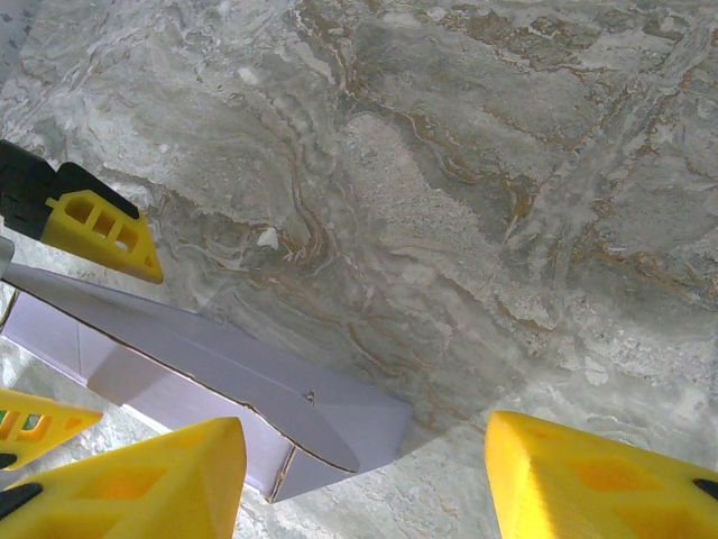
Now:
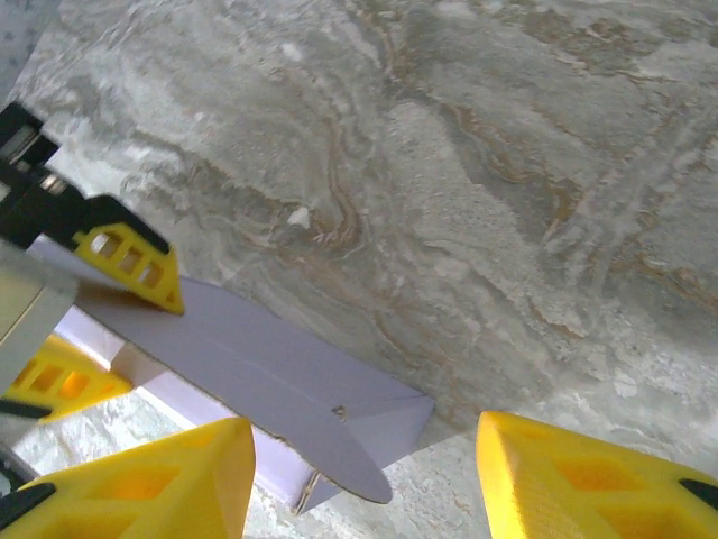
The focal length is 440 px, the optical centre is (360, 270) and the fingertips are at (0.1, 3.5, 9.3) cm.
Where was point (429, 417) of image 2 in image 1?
[408, 423]
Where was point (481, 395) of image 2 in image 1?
[458, 398]
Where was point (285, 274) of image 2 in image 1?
[258, 296]
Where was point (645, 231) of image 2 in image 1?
[602, 219]
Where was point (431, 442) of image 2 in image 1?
[413, 449]
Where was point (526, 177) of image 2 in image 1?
[483, 178]
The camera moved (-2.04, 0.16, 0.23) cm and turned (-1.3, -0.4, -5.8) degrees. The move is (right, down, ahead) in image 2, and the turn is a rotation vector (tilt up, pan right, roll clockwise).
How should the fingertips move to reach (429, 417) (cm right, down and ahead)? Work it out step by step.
Same point in image 1: (408, 423)
Lens distortion: small
With the camera's turn undone = (408, 423) rotated by (1.3, 0.4, 5.8) degrees = (396, 416)
Shift in x = 396 - 429 = -33 px
Pixels from centre = 396 - 360 = 36 px
Depth = (focal length * move right - pixels from centre * move ahead) / shift = (440 * (-2.04) - 36 * 0.23) / (-33) = (-897.6 - 8.28) / (-33) = -905.88 / (-33) = 27.5 cm
Right of the camera = (x - centre x) * depth / focal length = (429 - 360) * 27.5 / 440 = 4.3 cm
Down from the camera = (y - centre y) * depth / focal length = (417 - 270) * 27.5 / 440 = 9.2 cm
Offset = (right, down, depth) - fingertips = (4.3, 9.2, 27.5) - (0.1, 3.5, 9.3) = (4.2, 5.7, 18.2) cm
Between the fingers? no
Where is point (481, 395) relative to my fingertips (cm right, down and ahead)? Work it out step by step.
Same point in image 1: (458, 398)
Lens distortion: small
With the camera's turn undone = (458, 398) rotated by (1.3, 0.4, 5.8) degrees = (448, 397)
Shift in x = 448 - 481 = -33 px
Pixels from centre = 448 - 360 = 88 px
Depth = (focal length * move right - pixels from centre * move ahead) / shift = (440 * (-2.04) - 88 * 0.23) / (-33) = (-897.6 - 20.24) / (-33) = -917.84 / (-33) = 27.8 cm
Right of the camera = (x - centre x) * depth / focal length = (481 - 360) * 27.8 / 440 = 7.6 cm
Down from the camera = (y - centre y) * depth / focal length = (395 - 270) * 27.8 / 440 = 7.9 cm
Offset = (right, down, depth) - fingertips = (7.6, 7.9, 27.8) - (0.1, 3.5, 9.3) = (7.5, 4.4, 18.5) cm
Between the fingers? no
